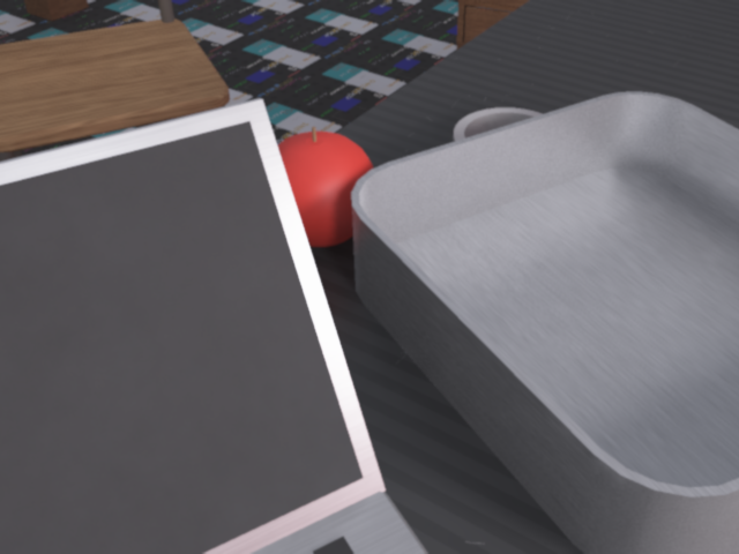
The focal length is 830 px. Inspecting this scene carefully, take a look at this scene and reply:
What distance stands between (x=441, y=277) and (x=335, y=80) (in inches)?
86.13

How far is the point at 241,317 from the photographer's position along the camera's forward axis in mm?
386

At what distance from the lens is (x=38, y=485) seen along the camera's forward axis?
35.4 centimetres

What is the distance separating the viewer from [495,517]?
1.356ft

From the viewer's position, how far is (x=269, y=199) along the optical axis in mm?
390

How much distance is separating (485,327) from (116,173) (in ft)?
0.82

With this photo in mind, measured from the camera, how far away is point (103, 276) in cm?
36.3

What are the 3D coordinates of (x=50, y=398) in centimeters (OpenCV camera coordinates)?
(-13.3, 5.1, 35.5)

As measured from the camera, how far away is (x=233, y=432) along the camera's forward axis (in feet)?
1.26

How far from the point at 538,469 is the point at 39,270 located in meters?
0.25

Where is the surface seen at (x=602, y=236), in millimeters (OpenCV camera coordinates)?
(167, -29, 590)

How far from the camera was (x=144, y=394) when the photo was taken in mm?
370

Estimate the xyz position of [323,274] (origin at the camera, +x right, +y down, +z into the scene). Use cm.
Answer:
(-3.1, -0.2, 56.8)

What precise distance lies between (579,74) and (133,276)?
56.6cm

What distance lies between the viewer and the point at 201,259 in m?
0.38

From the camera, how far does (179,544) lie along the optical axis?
0.38 m

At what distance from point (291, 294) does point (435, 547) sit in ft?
0.46
